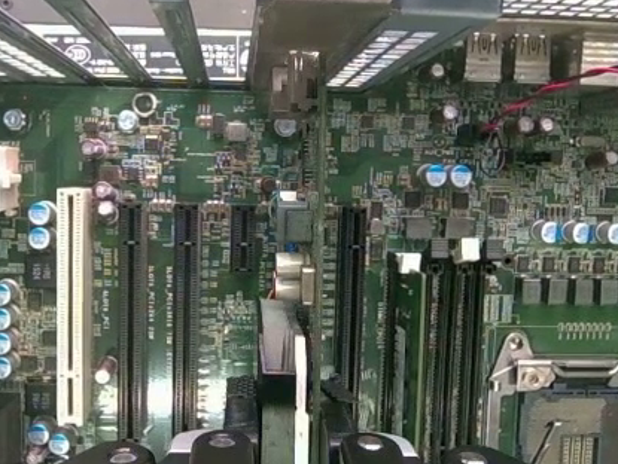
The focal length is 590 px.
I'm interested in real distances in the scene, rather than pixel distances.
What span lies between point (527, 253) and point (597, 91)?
65mm

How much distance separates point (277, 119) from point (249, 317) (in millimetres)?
76

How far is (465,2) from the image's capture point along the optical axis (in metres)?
0.114

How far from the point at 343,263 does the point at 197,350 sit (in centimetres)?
6.4

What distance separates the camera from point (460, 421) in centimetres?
23.8

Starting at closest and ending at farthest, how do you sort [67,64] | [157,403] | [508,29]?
[67,64], [508,29], [157,403]

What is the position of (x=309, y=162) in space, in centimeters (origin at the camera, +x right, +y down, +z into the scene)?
(0.0, -2.6, 22.1)

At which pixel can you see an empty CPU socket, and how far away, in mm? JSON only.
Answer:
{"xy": [578, 421], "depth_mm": 244}

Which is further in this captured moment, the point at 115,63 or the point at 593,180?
the point at 593,180

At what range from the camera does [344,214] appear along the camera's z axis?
0.224 meters

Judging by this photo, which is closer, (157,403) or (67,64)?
(67,64)

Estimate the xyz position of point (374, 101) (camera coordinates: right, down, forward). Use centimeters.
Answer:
(2.4, -4.9, 22.3)

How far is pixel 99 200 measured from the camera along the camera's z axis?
8.21 inches

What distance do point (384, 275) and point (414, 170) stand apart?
0.042m

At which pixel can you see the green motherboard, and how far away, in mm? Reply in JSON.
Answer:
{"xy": [183, 147], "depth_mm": 215}

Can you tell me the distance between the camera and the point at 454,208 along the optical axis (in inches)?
9.06

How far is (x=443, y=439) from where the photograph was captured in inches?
9.34

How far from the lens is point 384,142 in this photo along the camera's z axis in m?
0.225

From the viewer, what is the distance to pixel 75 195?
7.93 inches

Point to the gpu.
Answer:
(283, 339)
